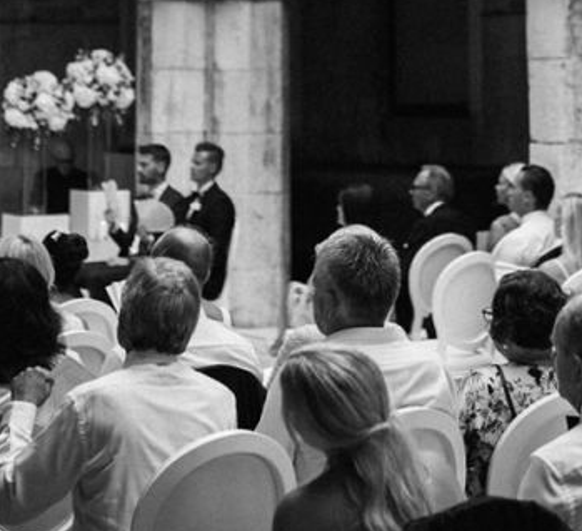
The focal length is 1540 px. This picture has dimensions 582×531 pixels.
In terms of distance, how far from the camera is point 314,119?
15826 millimetres

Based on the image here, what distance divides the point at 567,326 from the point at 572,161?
17.4ft

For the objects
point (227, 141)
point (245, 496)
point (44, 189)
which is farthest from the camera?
point (44, 189)

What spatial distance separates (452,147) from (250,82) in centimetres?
416

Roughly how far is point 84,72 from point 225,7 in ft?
4.17

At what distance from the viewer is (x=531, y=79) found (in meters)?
8.04

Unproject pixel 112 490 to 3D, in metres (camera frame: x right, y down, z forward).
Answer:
(-0.35, 0.44, 3.07)

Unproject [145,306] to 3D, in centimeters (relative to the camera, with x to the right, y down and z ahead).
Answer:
(-30, 8, 325)

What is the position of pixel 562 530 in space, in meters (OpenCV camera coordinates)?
(0.39, 0.38, 2.21)

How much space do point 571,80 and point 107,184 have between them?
3.13 meters

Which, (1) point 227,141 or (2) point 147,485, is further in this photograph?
(1) point 227,141

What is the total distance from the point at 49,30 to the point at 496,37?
428 cm

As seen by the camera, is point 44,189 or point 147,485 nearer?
point 147,485

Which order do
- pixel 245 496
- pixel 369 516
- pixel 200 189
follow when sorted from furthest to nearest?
pixel 200 189 > pixel 245 496 > pixel 369 516

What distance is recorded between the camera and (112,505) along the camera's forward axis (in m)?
3.08

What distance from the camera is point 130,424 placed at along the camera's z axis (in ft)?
10.2

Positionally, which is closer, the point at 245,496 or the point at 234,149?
the point at 245,496

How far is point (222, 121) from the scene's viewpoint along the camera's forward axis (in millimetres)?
10612

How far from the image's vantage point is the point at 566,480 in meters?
2.52

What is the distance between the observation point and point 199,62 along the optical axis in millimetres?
10656

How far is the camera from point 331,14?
50.9 ft

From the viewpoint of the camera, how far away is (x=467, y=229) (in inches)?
305

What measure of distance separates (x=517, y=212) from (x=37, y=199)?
7292 millimetres
